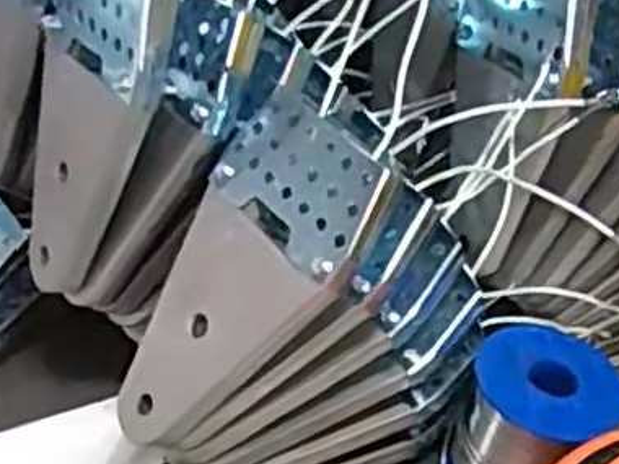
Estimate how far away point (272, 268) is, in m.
0.34
